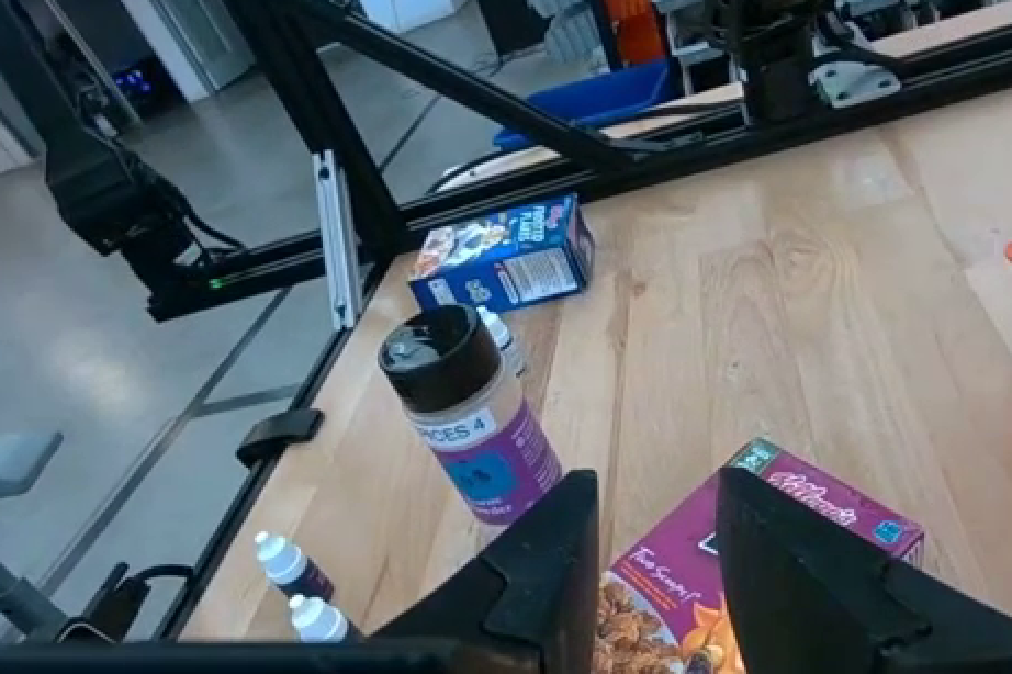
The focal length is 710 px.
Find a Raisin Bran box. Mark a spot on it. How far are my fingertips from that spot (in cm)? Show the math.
Where the fingertips would meet: at (653, 494), depth ≈ 10.9 cm
Raisin Bran box: at (506, 260), depth ≈ 48.1 cm
Forward = object depth − fingertip depth = 48.1 − 10.9 = 37.2 cm
Right of the fingertips ≈ -6.4 cm
Down from the fingertips ≈ -9.5 cm
Straight-line distance = √(forward² + right² + down²) = √(37.2² + (-6.4)² + (-9.5)²) = 38.9 cm
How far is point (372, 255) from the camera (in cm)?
63.7
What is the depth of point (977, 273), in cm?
37.0
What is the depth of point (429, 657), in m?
0.035
